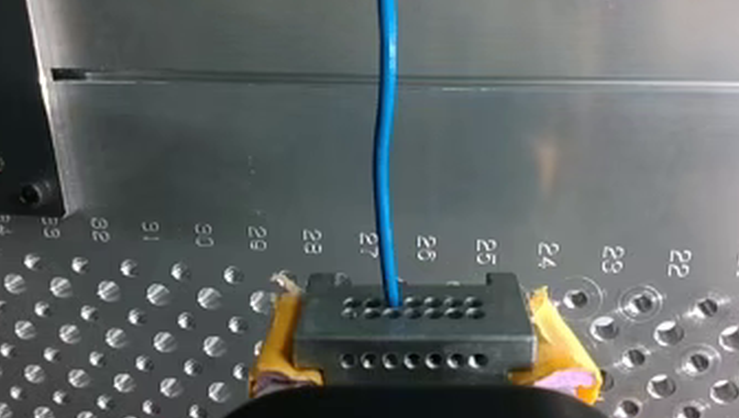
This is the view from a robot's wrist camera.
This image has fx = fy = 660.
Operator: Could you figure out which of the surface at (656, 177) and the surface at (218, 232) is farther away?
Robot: the surface at (218, 232)
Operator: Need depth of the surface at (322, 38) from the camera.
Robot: around 0.208 m
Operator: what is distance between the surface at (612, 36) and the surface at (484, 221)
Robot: around 0.067 m
